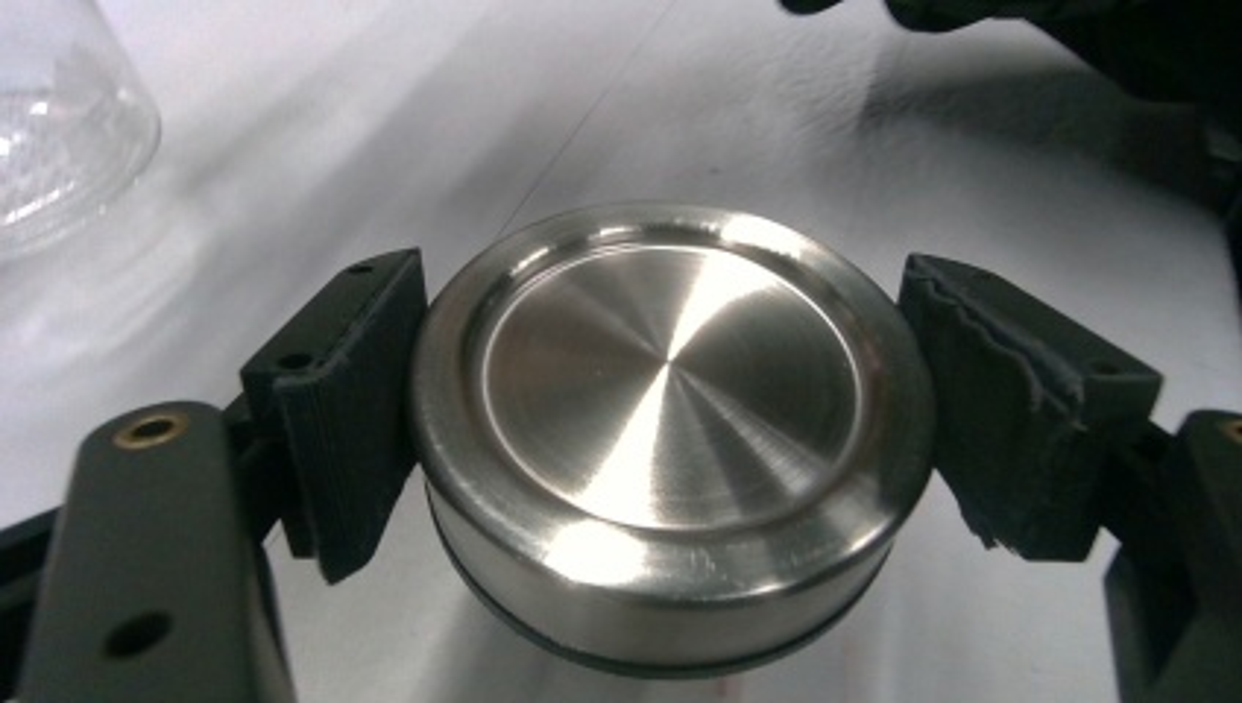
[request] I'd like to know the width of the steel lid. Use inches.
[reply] 2.5
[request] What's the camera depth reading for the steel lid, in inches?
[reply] 3.3
